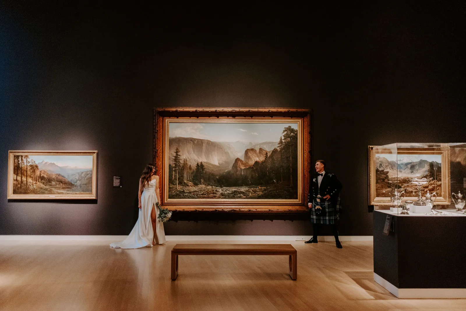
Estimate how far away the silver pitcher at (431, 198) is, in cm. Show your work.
Edge pixels: (428, 190), (428, 205)
True size ≈ 20.5 cm
Apparent size = 205 - 190 = 15 px
Focal length ≈ 310 px
Distance = focal length · true size / apparent size = 310 · 20.5 / 15 = 423.7 cm
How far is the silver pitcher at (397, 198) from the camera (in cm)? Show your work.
Edge pixels: (397, 188), (397, 207)
True size ≈ 24.9 cm
Apparent size = 207 - 188 = 19 px
Distance = focal length · true size / apparent size = 310 · 24.9 / 19 = 406.3 cm
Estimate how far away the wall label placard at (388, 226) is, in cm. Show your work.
Edge pixels: (391, 215), (387, 235)
True size ≈ 28.8 cm
Apparent size = √((391 - 387)² + (235 - 215)²) = 20 px
Distance = focal length · true size / apparent size = 310 · 28.8 / 20 = 446.4 cm
